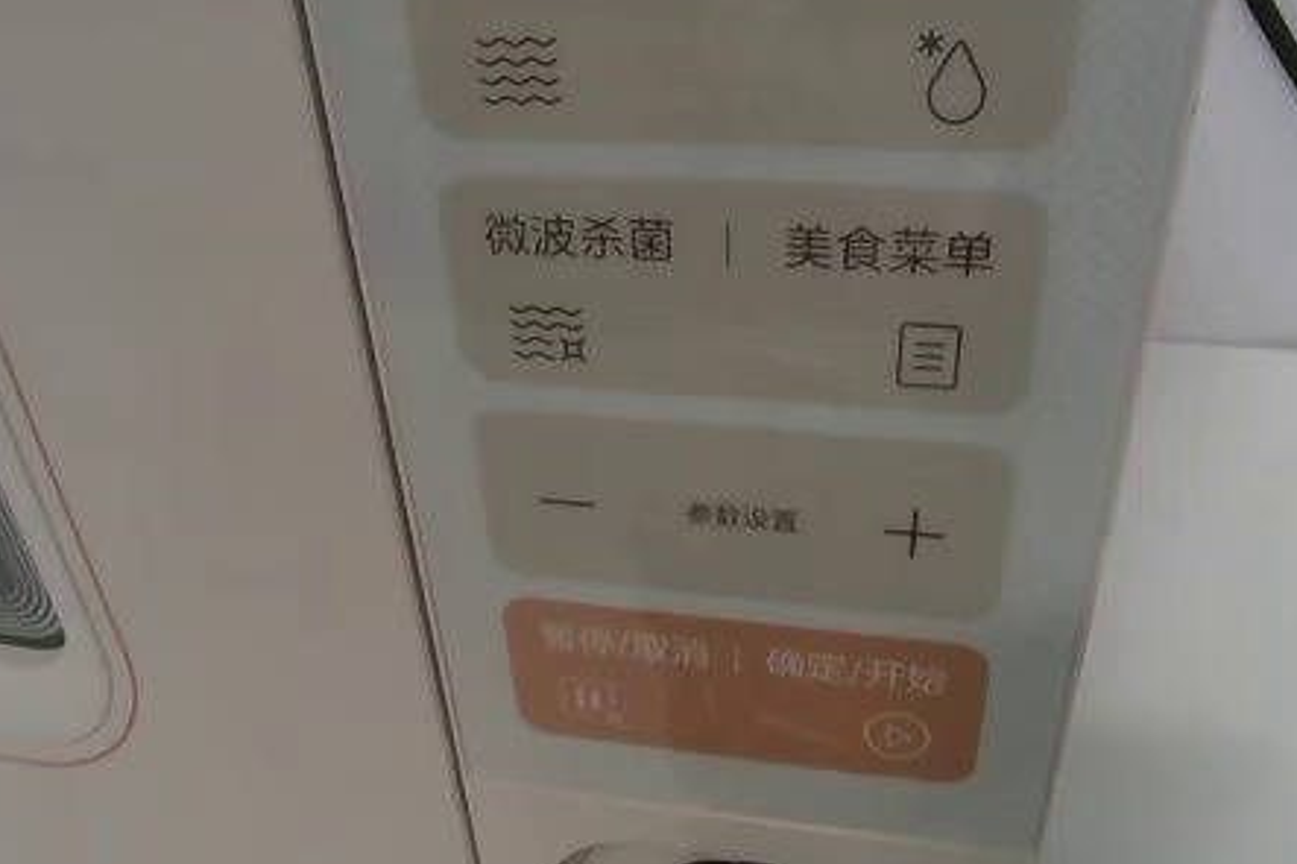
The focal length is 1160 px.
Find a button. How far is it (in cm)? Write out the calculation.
Pixel: (821, 519)
Endpoints: (485, 495), (1005, 535)
Size in the image = sqrt((1005 - 485)^2 + (535 - 495)^2) = 522 px
True size ≈ 5.8 cm
Distance from the camera = focal length * true size / size in the image = 1160 * 5.8 / 522 = 12.9 cm
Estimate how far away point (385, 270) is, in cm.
11.9
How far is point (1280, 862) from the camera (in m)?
0.225
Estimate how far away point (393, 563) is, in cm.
14.3
